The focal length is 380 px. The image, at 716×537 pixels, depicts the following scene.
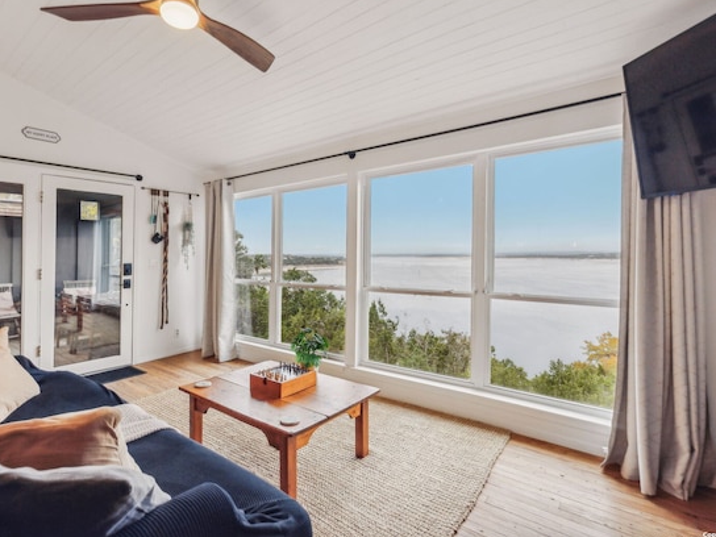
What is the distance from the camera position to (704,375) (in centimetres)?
209

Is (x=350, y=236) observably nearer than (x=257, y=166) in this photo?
Yes

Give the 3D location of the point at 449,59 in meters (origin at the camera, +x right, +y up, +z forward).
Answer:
(0.56, 1.29, 2.37)

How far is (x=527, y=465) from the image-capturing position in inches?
91.1

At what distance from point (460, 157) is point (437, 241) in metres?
0.69

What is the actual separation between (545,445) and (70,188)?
4676 mm

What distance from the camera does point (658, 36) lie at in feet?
6.74

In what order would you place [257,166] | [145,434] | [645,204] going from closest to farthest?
[145,434]
[645,204]
[257,166]

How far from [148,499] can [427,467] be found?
5.66 ft

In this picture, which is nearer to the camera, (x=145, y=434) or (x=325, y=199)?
(x=145, y=434)

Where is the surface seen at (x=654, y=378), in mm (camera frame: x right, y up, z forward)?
(1589, -591, 2131)

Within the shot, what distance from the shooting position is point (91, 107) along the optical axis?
11.6 feet

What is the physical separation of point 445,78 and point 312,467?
2585 mm

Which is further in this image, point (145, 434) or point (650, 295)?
point (650, 295)

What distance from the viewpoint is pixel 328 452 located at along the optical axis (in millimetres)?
2372

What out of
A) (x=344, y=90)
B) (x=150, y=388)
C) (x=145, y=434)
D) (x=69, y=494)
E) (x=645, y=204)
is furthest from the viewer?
(x=150, y=388)

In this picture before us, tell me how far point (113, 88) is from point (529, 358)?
4077 millimetres

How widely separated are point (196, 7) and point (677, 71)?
2183 millimetres

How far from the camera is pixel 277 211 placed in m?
4.23

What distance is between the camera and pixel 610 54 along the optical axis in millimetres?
2217

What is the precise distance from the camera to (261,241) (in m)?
4.43

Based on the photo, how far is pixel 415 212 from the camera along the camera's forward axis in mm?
3315

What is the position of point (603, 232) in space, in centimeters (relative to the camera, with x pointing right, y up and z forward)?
(160, 24, 258)
